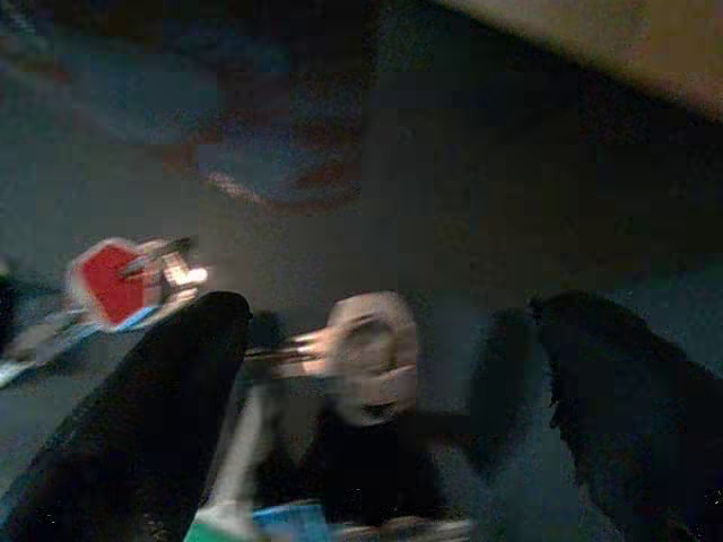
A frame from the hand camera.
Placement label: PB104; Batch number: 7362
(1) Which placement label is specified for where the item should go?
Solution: The specified placement label is PB104.
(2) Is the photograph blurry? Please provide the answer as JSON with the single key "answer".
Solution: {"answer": "yes"}
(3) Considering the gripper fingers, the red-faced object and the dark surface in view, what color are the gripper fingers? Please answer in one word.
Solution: Black
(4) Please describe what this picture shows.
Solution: The picture is a dim, blurred view past two dark gripper fingers toward a dark surface holding several indistinct items, including one with a red face and a pale, rounded one.
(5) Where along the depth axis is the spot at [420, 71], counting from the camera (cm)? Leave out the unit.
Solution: 11.7
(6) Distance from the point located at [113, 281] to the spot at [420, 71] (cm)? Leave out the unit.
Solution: 9.4
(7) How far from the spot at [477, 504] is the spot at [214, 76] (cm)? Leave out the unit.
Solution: 12.6
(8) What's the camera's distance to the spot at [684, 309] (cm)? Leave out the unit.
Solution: 11.0
